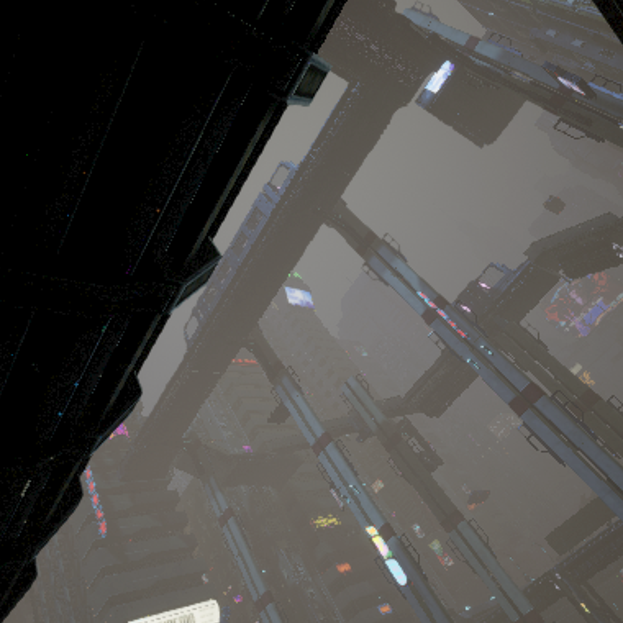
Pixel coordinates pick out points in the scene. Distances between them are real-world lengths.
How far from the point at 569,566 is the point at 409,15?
49711 mm

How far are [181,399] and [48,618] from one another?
27365 millimetres

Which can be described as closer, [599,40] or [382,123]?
[382,123]

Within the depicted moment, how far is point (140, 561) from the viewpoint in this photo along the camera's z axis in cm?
5337

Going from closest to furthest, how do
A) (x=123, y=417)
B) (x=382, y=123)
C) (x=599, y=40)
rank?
(x=123, y=417) < (x=382, y=123) < (x=599, y=40)

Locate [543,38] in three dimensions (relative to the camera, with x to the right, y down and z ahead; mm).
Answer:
(21532, -25906, 53642)

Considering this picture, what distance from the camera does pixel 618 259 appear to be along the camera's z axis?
153ft

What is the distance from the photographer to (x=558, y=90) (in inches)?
1479

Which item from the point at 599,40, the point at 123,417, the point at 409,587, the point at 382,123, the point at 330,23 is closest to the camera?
the point at 123,417

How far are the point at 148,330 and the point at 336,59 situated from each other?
39609mm

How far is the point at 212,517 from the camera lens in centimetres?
7362

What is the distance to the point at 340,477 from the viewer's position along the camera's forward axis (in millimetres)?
44715

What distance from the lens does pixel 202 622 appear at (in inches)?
2025

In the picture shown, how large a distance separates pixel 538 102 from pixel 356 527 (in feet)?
196

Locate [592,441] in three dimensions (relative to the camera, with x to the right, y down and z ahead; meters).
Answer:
(16.08, 7.66, 32.88)

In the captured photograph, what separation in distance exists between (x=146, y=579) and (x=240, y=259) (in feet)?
112

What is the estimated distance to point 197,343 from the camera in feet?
168

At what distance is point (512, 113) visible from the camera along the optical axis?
171ft

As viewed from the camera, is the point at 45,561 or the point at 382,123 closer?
the point at 382,123

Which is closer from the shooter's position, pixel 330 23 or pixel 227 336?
pixel 330 23

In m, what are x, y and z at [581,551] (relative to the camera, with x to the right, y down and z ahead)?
(22.94, 20.93, 48.64)

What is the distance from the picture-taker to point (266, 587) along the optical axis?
160 ft

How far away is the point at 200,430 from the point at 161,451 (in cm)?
1726
